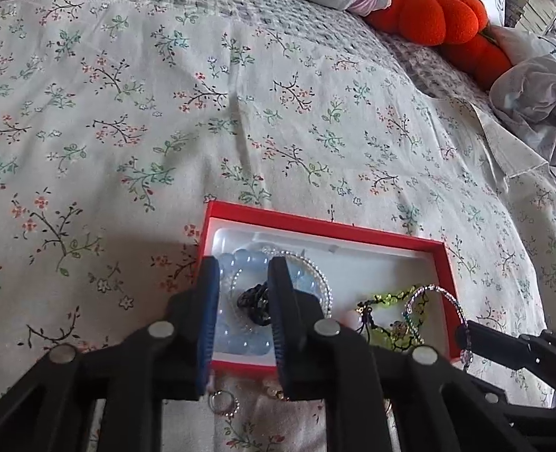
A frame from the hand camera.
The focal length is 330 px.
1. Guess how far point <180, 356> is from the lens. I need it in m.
Close to 0.074 metres.
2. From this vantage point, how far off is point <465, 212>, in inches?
About 14.4 inches.
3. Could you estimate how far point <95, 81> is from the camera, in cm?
I'd say 28.5 centimetres.
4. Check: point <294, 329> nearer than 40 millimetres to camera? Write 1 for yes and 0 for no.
0
